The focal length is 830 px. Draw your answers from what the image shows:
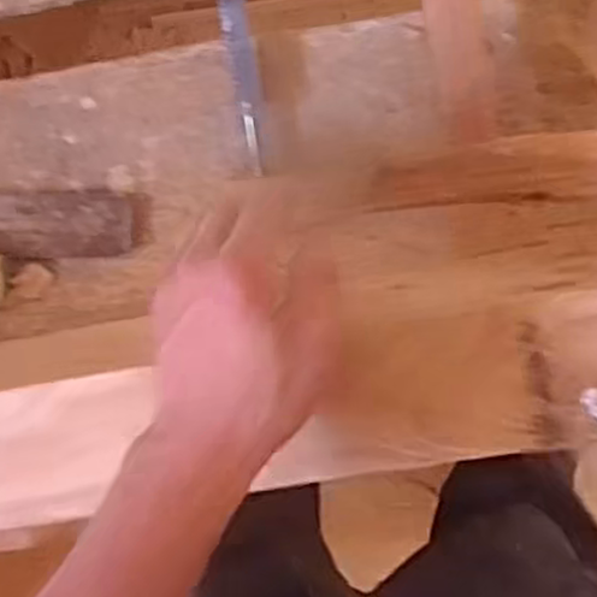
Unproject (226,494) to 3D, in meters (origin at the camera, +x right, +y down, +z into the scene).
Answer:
(-0.034, 0.084, 0.387)

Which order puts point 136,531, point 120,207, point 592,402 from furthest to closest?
point 120,207 > point 592,402 > point 136,531

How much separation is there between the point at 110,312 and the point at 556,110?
0.327 m

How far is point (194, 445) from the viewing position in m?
0.389

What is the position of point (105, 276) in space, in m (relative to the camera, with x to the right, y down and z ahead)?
(-0.135, -0.015, 0.574)

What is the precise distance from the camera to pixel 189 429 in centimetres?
39.1

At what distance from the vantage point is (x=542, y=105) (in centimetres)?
57.7

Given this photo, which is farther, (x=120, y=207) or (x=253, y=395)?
(x=120, y=207)

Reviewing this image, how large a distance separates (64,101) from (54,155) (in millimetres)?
39

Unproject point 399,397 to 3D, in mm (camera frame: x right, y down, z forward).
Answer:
(51, 51, 493)

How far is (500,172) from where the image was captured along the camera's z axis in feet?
1.693

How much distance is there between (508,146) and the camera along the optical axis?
512 mm

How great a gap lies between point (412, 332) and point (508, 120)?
176 millimetres

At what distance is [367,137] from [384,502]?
3.141 ft

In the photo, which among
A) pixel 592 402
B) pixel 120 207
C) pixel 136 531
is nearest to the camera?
pixel 136 531

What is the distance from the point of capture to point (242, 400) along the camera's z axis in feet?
1.274

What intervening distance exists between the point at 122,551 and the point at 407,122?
1.095ft

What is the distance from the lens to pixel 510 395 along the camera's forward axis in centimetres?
49.7

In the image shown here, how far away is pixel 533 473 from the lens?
122.8cm

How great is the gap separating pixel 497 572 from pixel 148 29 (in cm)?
82.0

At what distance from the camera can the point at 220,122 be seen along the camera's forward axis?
1.857 ft

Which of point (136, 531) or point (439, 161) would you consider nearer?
point (136, 531)

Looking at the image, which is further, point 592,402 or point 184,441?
point 592,402
